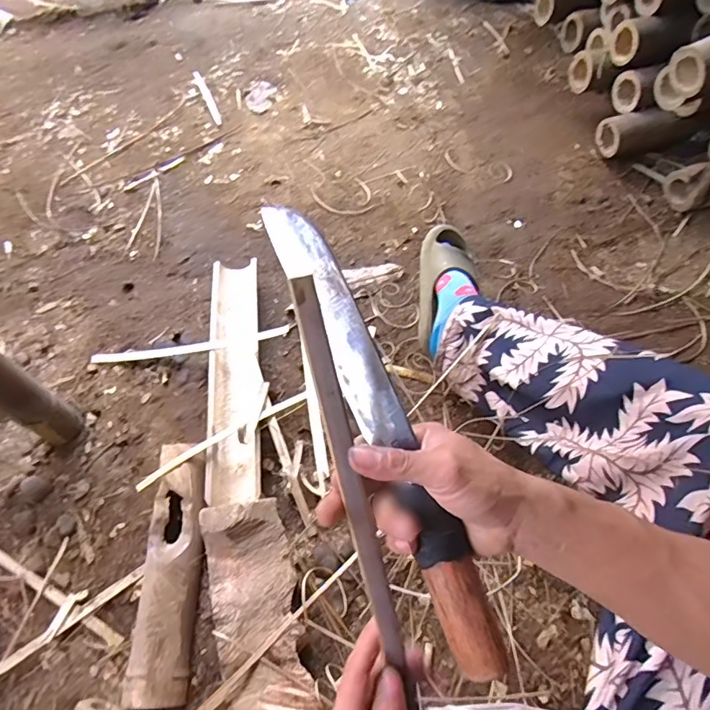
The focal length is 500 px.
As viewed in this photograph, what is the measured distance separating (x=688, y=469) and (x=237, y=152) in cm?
101.1

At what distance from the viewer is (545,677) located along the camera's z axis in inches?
24.37

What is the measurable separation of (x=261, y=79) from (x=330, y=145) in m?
0.30

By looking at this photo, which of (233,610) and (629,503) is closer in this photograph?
(629,503)

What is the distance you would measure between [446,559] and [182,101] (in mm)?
1202

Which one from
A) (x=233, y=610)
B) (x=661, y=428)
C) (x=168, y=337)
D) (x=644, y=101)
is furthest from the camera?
(x=644, y=101)

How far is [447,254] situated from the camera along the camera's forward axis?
2.790 feet

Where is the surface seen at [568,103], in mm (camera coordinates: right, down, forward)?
(487, -573, 1141)

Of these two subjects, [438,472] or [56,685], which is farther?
[56,685]

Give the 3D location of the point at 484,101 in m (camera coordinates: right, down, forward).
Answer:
(0.298, -0.584, 1.153)

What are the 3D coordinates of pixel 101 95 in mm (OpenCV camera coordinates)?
(-599, -614, 1175)

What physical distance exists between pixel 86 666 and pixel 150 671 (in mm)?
114

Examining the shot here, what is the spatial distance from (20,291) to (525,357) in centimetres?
87.9

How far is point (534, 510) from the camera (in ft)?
1.04

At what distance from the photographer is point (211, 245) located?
96.8 cm

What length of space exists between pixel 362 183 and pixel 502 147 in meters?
0.31

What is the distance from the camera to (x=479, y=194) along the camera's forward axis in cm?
102.8

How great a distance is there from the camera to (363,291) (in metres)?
0.90

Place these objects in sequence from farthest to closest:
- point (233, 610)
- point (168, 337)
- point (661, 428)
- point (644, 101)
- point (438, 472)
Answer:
1. point (644, 101)
2. point (168, 337)
3. point (233, 610)
4. point (661, 428)
5. point (438, 472)

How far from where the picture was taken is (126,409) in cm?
78.9

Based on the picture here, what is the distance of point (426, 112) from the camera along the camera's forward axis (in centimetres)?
114.4

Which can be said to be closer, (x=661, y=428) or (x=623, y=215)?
(x=661, y=428)

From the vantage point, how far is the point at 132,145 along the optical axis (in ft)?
3.60
